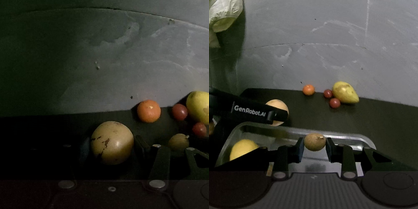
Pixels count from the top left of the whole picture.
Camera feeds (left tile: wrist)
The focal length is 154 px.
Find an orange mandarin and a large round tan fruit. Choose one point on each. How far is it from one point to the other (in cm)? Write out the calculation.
Orange mandarin: pixel (148, 110), depth: about 19.6 cm
Large round tan fruit: pixel (112, 143), depth: about 13.5 cm
Offset in the image plane: about 5.5 cm
Depth offset = 19.6 - 13.5 = 6.1 cm
Total distance = sqrt(offset in the image plane^2 + depth offset^2) = sqrt(5.5^2 + 6.1^2) = 8.2 cm
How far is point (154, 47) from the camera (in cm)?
14.1
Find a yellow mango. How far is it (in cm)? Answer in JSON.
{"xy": [204, 107], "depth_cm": 18.8}
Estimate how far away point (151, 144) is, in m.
0.192
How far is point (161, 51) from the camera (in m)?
0.146
